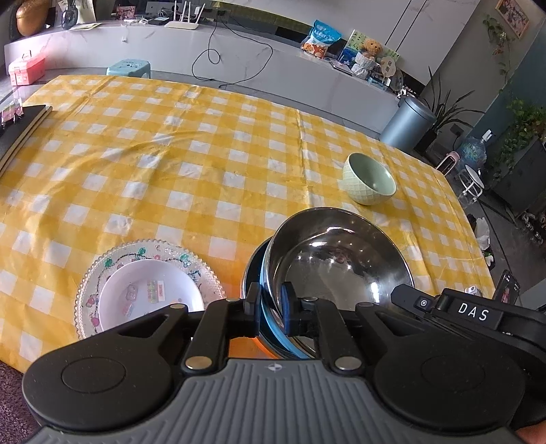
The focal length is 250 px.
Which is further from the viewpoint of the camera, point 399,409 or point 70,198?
point 70,198

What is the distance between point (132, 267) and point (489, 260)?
1.25 metres

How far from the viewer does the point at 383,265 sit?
0.641 ft

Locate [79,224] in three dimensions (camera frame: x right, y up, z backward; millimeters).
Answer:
(-220, 3, -227)

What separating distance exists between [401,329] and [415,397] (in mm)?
41

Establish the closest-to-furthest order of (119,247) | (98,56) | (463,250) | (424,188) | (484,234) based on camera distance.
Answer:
(119,247)
(463,250)
(424,188)
(484,234)
(98,56)

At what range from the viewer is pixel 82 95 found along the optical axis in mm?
347

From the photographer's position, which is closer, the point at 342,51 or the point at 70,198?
the point at 70,198

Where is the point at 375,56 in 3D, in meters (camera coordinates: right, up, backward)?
(0.670, 1.123, -1.298)

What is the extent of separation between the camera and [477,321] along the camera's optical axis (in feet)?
0.34

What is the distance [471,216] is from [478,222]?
0.05 m

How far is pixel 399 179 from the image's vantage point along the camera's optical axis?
511 millimetres

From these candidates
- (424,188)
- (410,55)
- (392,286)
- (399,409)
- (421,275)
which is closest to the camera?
(399,409)

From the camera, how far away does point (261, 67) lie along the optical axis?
125.9cm

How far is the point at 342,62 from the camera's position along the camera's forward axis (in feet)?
4.59

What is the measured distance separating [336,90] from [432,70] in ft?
2.83

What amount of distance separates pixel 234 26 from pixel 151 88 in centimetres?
125.8

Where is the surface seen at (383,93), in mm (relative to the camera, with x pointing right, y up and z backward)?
(713, 872, -1376)

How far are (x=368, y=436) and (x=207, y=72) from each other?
160.2cm

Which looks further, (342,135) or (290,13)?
(290,13)

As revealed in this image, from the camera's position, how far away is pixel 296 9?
1131 mm

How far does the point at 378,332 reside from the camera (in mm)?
73

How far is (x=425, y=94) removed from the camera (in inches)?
60.53
